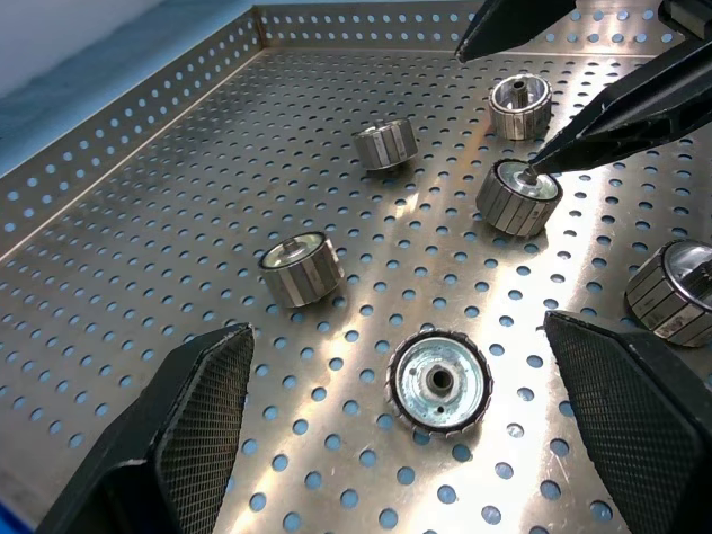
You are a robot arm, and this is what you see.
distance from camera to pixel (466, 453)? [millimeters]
164 millimeters
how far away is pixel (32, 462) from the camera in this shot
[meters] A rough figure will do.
0.20 meters
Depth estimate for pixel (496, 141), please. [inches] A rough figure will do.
12 inches
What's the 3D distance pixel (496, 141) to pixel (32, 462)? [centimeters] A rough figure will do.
31 centimeters
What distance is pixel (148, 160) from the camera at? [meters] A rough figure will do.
0.37 meters
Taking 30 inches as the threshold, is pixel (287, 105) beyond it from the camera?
no
